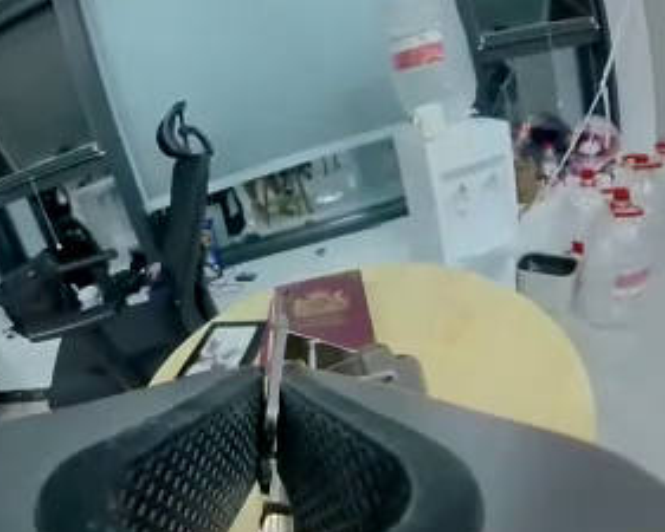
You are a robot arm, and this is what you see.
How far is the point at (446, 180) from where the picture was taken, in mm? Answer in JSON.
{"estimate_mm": 1077}
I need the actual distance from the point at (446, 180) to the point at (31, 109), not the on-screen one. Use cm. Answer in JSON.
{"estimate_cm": 189.5}
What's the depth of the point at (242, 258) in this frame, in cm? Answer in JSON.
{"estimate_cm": 172.7}
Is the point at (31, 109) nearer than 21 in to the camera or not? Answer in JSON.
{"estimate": false}
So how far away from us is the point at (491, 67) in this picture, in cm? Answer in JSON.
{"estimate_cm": 185.4}
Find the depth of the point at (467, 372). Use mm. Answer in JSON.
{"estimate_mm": 446}
